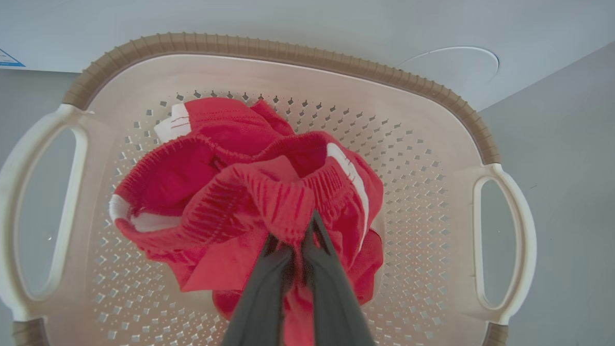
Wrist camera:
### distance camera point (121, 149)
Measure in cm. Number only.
16.8

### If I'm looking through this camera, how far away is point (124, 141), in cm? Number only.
16.9

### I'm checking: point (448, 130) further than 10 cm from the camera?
Yep.

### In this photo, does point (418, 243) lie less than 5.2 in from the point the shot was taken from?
Nope.

